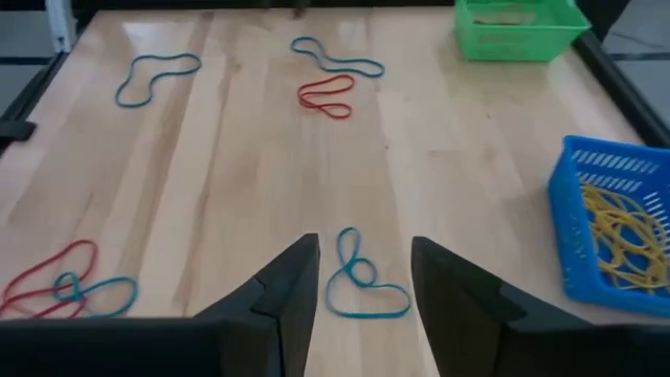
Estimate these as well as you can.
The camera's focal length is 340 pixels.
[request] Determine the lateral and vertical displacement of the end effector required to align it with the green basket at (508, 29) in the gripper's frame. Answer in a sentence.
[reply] Go 8.2 in to the right and 3.8 in up.
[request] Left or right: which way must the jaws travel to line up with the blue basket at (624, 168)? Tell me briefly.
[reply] Hmm, right.
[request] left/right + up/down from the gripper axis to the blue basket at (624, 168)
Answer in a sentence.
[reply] The in-plane displacement from the gripper axis to the blue basket at (624, 168) amounts to 10.6 in to the right and 1.5 in down.
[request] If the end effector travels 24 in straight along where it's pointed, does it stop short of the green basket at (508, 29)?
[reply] nope
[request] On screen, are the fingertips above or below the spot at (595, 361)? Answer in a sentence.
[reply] The fingertips appear above the spot at (595, 361) in the image.
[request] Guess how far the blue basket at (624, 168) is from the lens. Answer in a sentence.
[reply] It's 12.8 in away.
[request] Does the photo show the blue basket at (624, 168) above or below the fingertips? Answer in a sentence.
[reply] The blue basket at (624, 168) appears above the fingertips in the photo.
